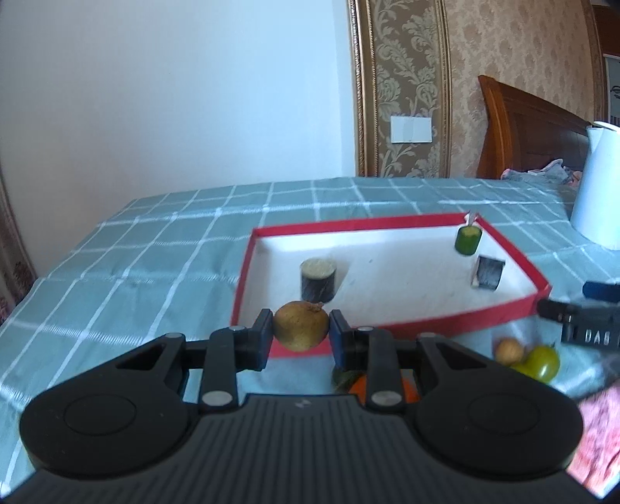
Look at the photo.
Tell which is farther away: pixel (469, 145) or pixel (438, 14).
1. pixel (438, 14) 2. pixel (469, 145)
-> 2
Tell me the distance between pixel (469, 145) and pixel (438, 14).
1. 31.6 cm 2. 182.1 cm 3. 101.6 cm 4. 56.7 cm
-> 4
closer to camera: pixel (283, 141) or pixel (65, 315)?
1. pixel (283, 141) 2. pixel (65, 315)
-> 2
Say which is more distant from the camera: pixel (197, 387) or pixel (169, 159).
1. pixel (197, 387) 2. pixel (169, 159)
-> 2
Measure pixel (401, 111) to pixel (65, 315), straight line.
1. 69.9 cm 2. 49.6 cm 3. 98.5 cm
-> 3
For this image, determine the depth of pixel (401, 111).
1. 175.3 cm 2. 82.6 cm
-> 2
